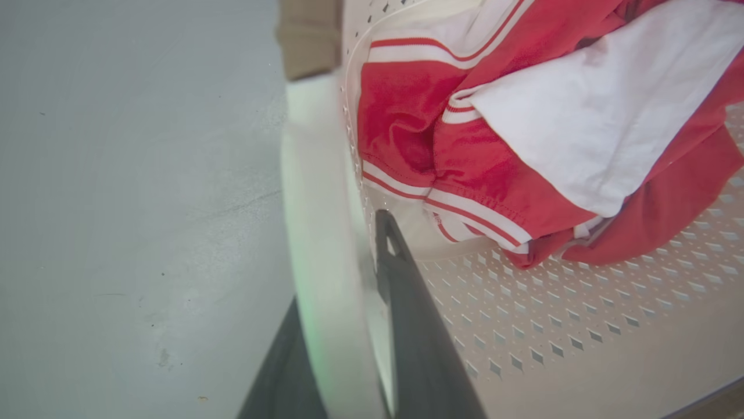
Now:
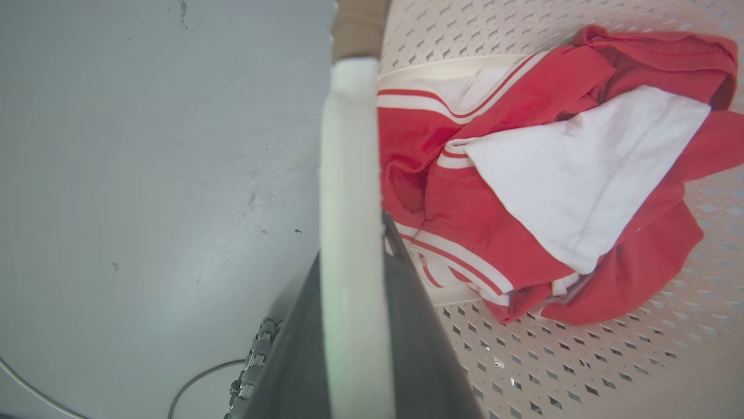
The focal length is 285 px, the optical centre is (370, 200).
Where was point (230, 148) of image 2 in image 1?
[108, 256]
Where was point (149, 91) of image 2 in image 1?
out of view
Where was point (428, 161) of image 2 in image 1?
moved
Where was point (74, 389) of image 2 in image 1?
out of view
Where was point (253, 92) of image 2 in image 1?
[109, 148]
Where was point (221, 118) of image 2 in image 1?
[72, 208]
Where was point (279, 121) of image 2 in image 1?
[180, 194]
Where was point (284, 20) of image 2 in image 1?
out of view
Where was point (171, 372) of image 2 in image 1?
out of view
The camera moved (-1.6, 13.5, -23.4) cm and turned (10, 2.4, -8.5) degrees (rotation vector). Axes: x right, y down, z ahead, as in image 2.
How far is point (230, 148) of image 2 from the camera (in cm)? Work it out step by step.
In image 1: (108, 256)
Lens distortion: too large to triangulate
Estimated depth ~ 44.6 cm
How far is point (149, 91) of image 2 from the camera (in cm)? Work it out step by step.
In image 1: out of view, so can't triangulate
Estimated depth ~ 41.8 cm
